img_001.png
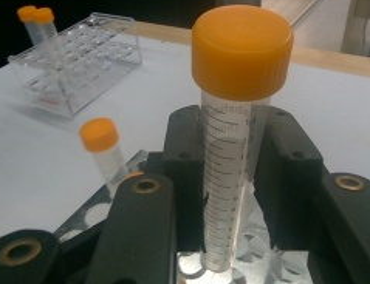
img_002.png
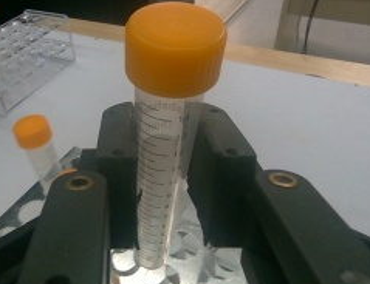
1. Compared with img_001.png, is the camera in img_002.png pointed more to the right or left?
Right.
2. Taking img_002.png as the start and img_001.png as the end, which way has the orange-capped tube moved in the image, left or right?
Right.
